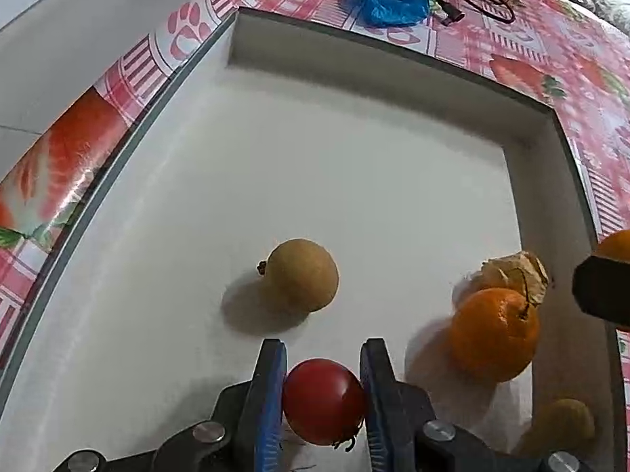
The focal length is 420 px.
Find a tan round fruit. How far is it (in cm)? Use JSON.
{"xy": [299, 270], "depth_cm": 13.8}
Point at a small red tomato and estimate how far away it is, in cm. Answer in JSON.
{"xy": [322, 393], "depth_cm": 10.4}
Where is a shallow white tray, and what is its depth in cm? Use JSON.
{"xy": [419, 169], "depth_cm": 21.0}
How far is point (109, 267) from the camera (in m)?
0.15
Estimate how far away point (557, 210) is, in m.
0.20
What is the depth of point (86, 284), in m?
0.13
